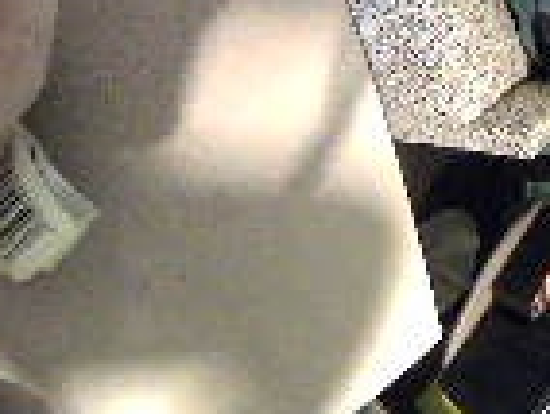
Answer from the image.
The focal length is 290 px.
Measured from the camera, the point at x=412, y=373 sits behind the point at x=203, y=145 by 51.9 inches.
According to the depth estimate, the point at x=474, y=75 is 20.0 inches from the camera.
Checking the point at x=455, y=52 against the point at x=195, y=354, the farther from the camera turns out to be the point at x=455, y=52.
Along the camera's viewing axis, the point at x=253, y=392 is 5.2 inches out.
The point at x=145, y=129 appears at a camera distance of 3.7 inches.
